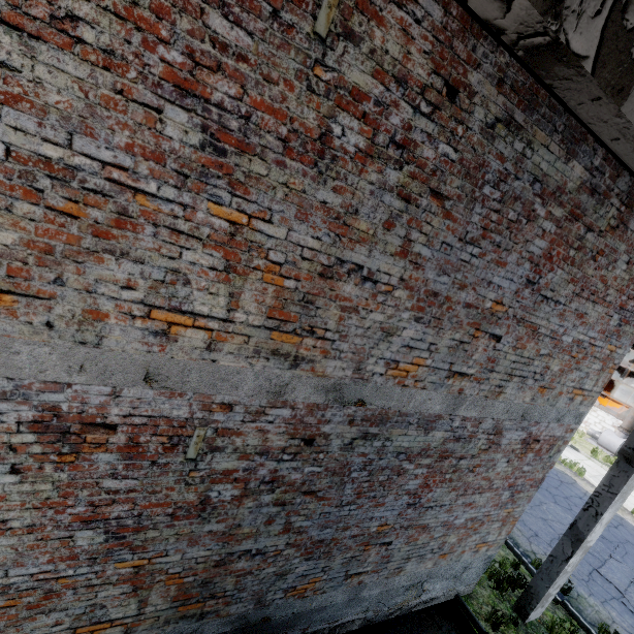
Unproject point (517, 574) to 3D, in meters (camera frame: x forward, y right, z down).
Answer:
(7.58, 4.63, 5.95)

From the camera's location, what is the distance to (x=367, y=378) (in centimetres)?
355

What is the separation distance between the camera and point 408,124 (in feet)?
8.83

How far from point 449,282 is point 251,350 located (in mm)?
2174

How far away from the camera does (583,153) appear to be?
358 centimetres

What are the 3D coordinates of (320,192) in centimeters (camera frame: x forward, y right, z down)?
(261, 3, -98)

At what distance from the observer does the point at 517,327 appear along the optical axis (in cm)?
427

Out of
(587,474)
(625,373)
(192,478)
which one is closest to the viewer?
(192,478)

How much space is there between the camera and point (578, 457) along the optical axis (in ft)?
55.6

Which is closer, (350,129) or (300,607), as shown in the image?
(350,129)

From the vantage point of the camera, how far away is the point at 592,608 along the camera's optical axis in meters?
7.92

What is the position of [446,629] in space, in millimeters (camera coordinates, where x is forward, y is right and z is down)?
(6200, 2451, 5924)

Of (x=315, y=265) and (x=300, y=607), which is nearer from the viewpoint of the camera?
(x=315, y=265)

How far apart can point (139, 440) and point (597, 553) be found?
13788 millimetres

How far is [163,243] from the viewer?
2.31m

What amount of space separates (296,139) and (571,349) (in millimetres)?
5059

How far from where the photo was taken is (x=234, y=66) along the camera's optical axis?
2.10 meters

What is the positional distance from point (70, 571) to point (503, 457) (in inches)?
231

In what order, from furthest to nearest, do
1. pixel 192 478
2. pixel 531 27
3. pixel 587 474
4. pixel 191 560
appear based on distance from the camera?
pixel 587 474, pixel 191 560, pixel 192 478, pixel 531 27

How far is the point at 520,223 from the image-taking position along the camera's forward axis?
11.8ft

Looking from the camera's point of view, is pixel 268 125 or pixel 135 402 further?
pixel 135 402

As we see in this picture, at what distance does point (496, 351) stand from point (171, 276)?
3921 millimetres

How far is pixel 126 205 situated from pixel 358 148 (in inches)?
68.3
